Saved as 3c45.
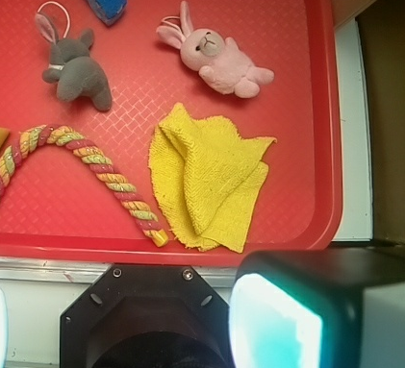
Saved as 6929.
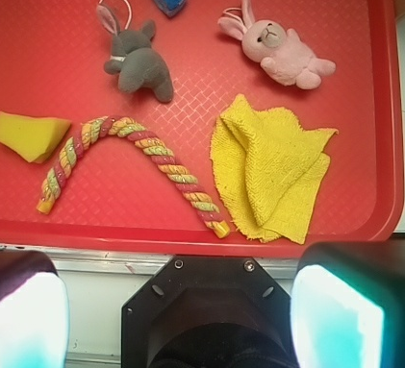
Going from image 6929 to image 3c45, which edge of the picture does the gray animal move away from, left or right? right
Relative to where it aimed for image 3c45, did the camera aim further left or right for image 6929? left
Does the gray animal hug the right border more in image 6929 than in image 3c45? yes
